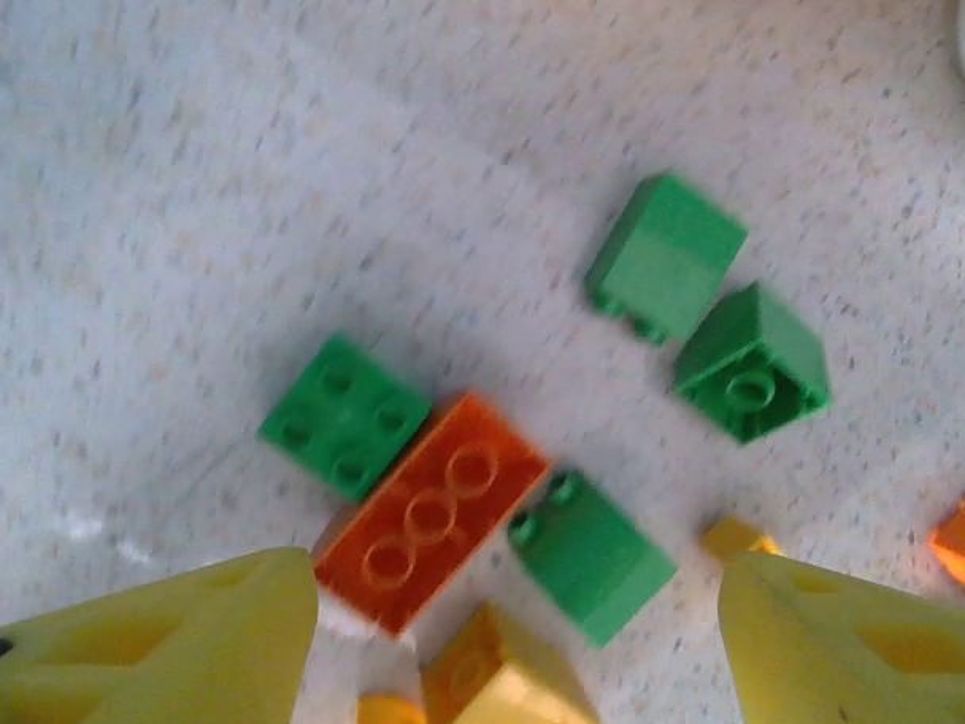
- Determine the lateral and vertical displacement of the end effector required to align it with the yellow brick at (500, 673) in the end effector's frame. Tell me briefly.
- Translate 0.4 cm left and 7.4 cm down.
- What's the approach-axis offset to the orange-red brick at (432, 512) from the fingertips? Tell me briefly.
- About 5.8 cm, forward only.
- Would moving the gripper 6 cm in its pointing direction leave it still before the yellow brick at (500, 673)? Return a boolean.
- false
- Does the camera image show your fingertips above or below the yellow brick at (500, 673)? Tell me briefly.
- The fingertips appear above the yellow brick at (500, 673) in the camera image.
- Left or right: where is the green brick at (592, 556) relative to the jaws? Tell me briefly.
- Right, that's it.
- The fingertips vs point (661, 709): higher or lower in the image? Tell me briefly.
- In the image, the fingertips appear higher than point (661, 709).
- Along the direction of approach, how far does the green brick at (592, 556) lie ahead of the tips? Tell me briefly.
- I'd say 5.8 cm.
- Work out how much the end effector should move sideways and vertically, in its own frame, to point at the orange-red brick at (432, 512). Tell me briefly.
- Move the gripper 2.2 cm left and 3.7 cm down.
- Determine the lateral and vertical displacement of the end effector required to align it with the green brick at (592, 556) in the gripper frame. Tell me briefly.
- It's 2.1 cm right and 5.3 cm down.
